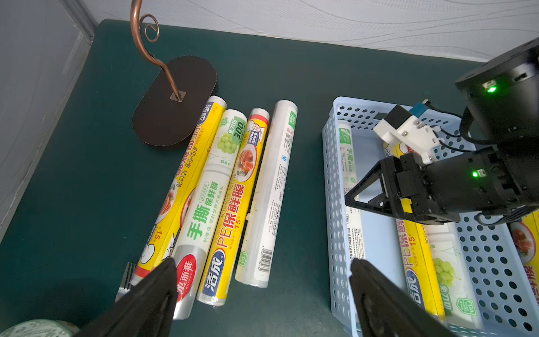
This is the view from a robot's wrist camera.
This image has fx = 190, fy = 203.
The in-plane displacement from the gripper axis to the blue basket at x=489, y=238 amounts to 13.6 inches right and 5.5 inches down.
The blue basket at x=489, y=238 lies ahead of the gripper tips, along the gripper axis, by 5.9 inches.
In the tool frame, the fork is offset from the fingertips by 8.1 inches left, 7.1 inches down and 4.4 inches forward.
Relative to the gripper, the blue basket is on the right.
